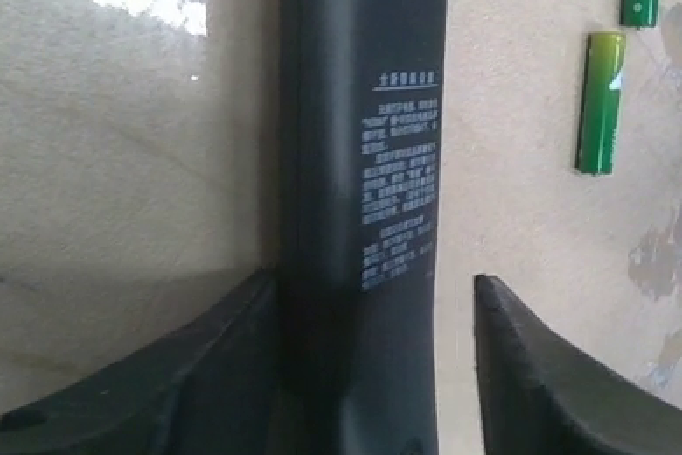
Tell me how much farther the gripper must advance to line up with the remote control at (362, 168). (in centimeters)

0.7

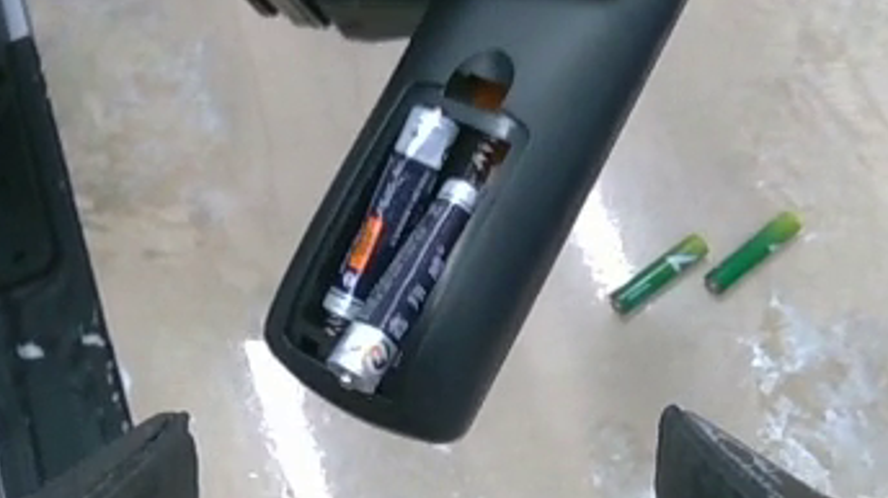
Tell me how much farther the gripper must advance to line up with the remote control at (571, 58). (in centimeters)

7.4

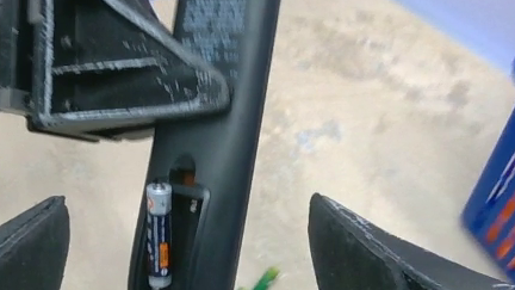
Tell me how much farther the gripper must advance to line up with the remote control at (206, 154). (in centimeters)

3.7

